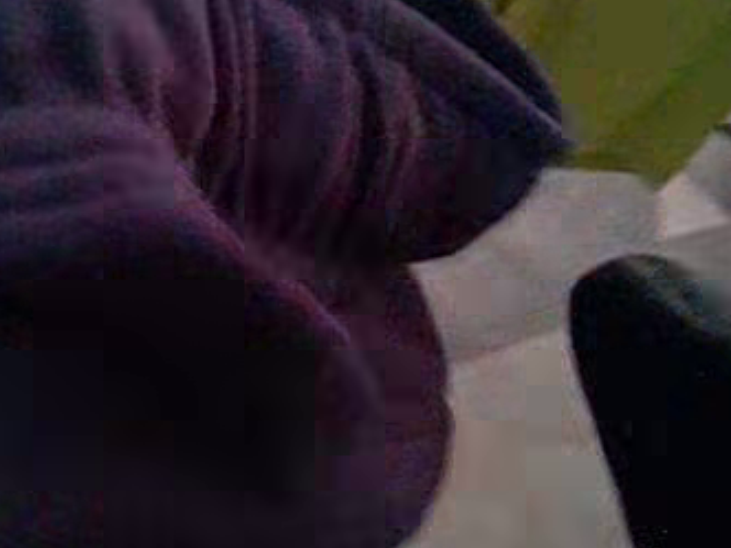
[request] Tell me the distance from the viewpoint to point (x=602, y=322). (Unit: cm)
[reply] 10.3 cm.
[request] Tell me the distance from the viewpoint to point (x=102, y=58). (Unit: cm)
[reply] 6.7 cm.
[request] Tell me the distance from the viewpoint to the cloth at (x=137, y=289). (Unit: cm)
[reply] 6.4 cm.
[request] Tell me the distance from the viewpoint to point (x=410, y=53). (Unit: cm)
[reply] 10.2 cm.
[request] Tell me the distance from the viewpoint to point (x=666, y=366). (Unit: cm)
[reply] 8.5 cm.
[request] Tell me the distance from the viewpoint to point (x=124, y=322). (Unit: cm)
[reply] 6.5 cm.
